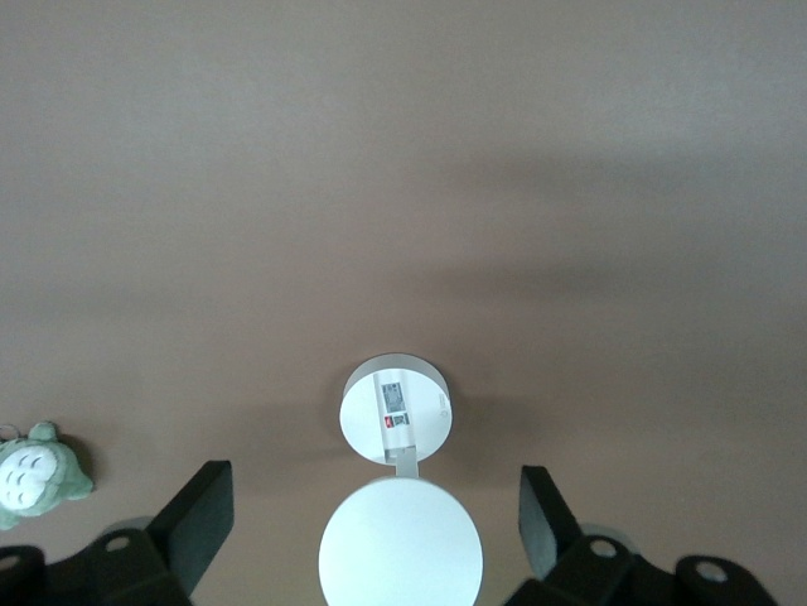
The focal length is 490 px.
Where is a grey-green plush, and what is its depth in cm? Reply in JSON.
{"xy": [38, 472], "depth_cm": 50.5}
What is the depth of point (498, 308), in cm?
51.2
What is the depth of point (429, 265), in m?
0.496
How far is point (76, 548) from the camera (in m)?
0.606
